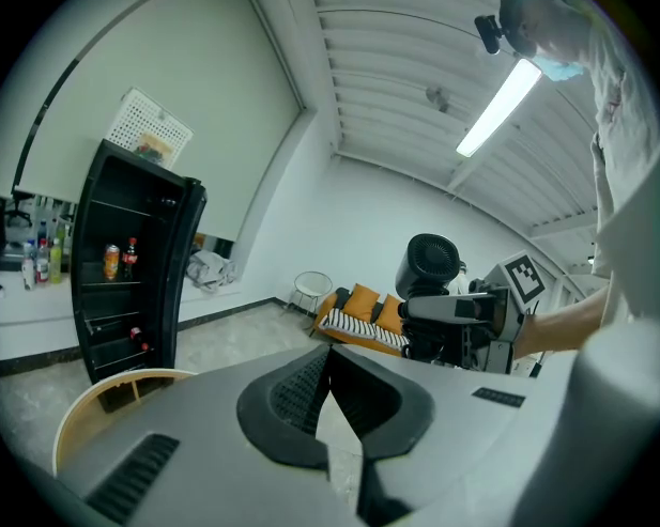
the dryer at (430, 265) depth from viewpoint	0.18 m
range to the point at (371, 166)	2.43 m
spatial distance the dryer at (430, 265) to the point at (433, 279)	0.02 m
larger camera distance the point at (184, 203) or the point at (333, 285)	the point at (333, 285)
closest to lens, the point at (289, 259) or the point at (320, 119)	the point at (320, 119)
